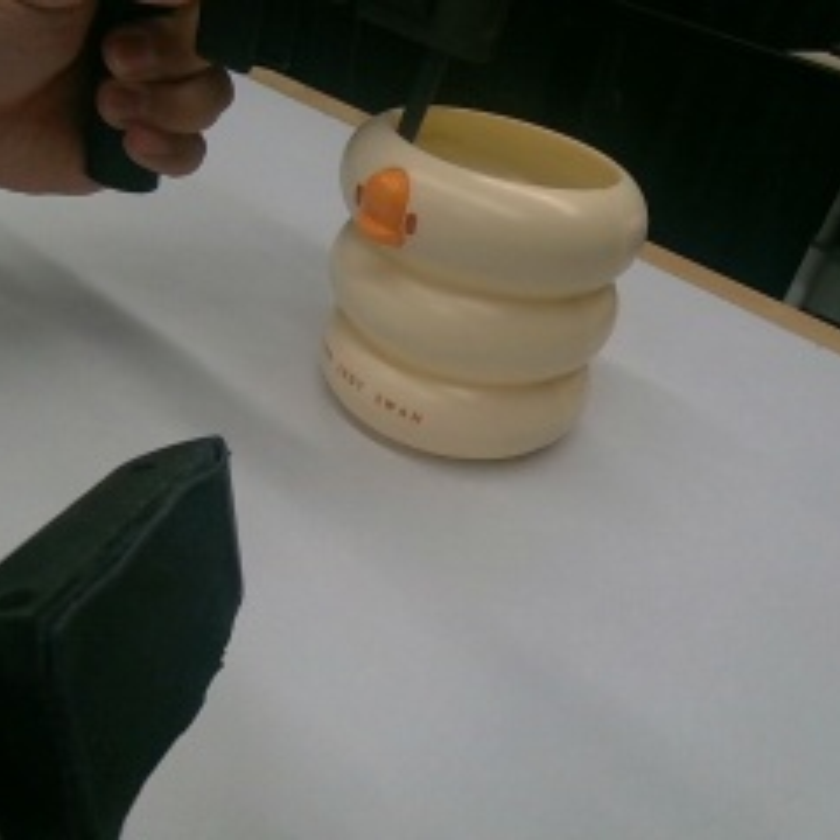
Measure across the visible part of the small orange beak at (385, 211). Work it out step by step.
Actual size ≈ 2.1 cm
Edge pixels: (385, 169), (385, 243)
Size in pixels = 243 − 169 = 74 px
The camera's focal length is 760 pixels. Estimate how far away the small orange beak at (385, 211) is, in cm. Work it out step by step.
Depth = focal length × actual size ÷ size in pixels = 760 × 2.1 ÷ 74 = 21.6 cm
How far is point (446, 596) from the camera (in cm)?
21.8
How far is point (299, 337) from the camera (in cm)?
31.3
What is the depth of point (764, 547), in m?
0.273
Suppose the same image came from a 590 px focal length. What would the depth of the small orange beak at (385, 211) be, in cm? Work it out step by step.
Depth = focal length × actual size ÷ size in pixels = 590 × 2.1 ÷ 74 = 16.7 cm
